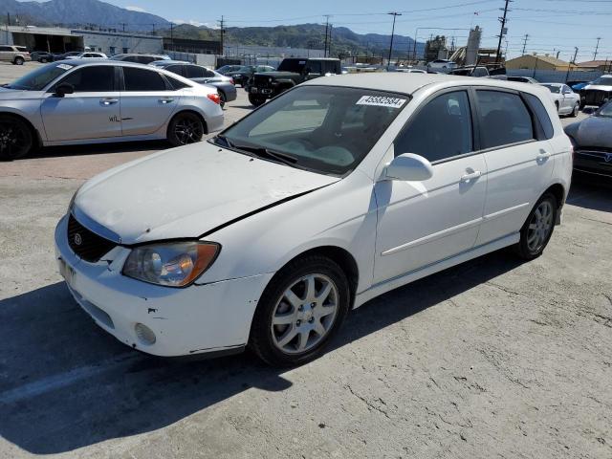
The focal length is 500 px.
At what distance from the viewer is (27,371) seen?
2.82 metres

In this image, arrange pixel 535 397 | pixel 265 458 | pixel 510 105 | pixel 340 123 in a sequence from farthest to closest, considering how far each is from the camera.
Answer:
1. pixel 510 105
2. pixel 340 123
3. pixel 535 397
4. pixel 265 458

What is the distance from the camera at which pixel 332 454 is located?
2.37m

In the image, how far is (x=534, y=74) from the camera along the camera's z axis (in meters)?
47.5

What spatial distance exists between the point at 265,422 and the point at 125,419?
69 centimetres

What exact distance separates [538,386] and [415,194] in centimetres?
136

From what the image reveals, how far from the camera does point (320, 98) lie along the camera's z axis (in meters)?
3.93

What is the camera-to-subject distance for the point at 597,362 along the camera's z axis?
3.24 m

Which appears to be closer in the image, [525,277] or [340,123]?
[340,123]

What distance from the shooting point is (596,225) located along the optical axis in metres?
6.23

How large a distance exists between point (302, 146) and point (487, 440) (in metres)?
2.13

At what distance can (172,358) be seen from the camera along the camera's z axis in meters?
2.54

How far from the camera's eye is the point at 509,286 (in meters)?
4.29

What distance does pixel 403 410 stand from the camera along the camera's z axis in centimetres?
269

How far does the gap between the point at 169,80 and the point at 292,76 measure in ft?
35.6

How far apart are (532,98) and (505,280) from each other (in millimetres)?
1670

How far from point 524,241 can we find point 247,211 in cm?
302

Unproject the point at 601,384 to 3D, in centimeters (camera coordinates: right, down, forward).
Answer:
(177, 93, 302)

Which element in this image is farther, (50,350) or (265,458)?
(50,350)

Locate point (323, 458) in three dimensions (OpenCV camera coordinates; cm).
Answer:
(8, 106, 234)

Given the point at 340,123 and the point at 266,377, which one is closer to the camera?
the point at 266,377

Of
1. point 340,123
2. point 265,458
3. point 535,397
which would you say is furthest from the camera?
point 340,123

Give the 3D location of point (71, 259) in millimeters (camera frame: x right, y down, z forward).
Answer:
(-1318, 169, 2828)
